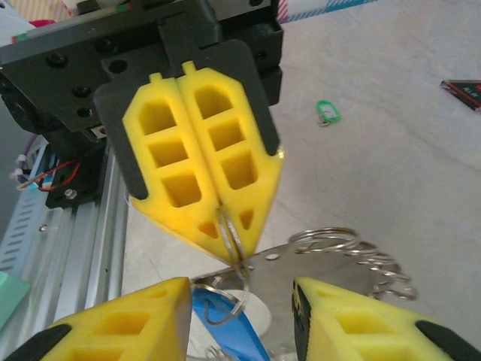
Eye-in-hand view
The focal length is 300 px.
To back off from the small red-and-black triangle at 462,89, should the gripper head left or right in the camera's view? Left
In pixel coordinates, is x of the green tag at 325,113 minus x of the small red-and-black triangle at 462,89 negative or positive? Negative
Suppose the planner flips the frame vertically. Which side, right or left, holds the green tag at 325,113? Right
